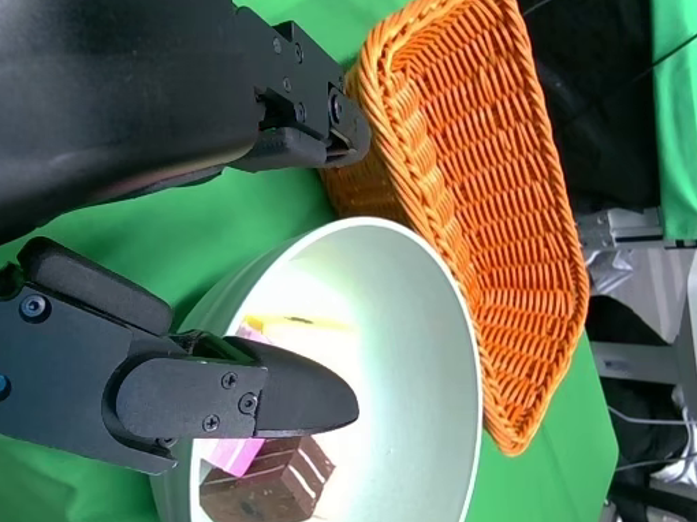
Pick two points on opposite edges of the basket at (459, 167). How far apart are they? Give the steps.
True span ~ 27.9 cm
Edges: (401, 11), (511, 454)
Apparent span = sqrt((511 - 401)**2 + (454 - 11)**2) = 456 px
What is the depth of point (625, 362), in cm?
113.1
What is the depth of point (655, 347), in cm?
108.1
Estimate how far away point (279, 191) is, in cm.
33.0
